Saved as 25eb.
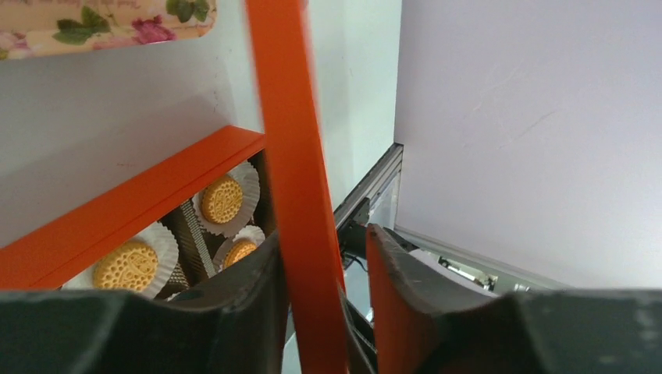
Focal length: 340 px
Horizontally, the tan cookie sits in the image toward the left.
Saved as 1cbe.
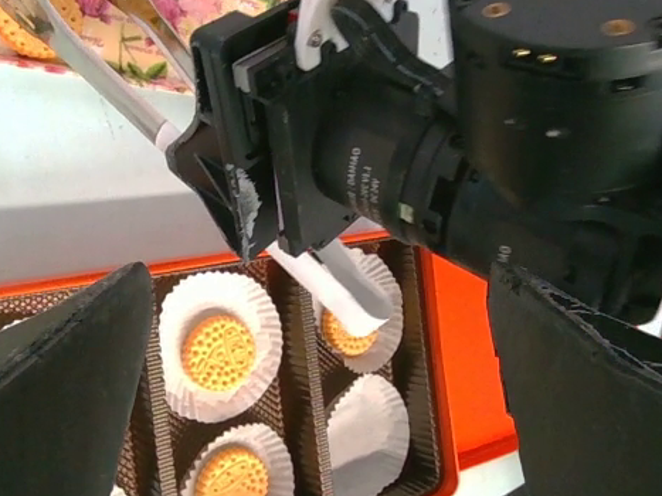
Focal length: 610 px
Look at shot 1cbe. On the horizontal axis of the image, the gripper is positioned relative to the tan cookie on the right.
